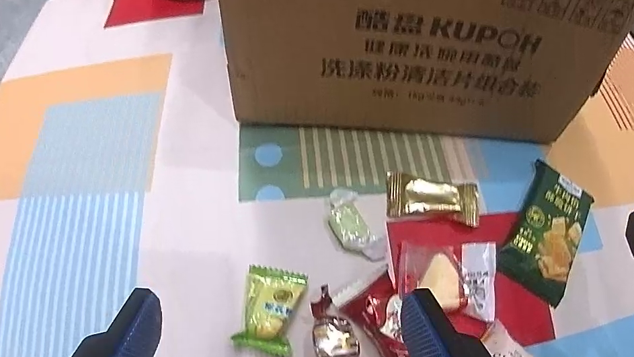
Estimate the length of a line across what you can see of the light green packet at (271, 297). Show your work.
Physical span ~ 4.3 cm
Edges: (259, 350), (279, 269)
Apparent span = sqrt((279 - 259)**2 + (350 - 269)**2) = 83 px
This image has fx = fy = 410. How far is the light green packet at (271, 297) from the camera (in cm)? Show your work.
Depth = focal length * physical span / apparent span = 410 * 4.3 / 83 = 21.2 cm
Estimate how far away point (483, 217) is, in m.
0.234
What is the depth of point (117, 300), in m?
0.217
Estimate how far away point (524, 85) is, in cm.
20.8
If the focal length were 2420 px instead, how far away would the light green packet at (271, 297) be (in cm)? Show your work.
Depth = focal length * physical span / apparent span = 2420 * 4.3 / 83 = 125.4 cm
